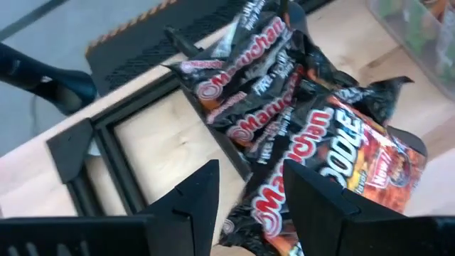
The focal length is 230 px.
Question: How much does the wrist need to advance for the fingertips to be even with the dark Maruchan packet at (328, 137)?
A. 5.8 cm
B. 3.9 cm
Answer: A

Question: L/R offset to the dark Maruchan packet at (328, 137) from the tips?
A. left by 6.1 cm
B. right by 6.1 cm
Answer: B

